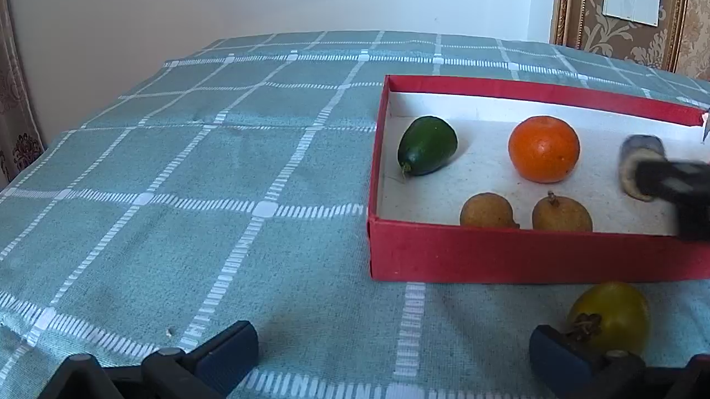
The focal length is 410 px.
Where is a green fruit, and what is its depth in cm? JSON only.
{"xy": [427, 145], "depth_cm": 23.0}
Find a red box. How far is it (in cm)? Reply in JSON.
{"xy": [572, 260], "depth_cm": 16.2}
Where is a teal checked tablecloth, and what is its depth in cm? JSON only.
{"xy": [184, 210], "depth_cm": 21.8}
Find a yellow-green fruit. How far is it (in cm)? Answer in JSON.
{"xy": [611, 317], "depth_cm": 12.7}
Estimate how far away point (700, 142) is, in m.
0.308
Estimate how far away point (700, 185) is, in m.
0.121
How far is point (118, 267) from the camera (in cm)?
17.8
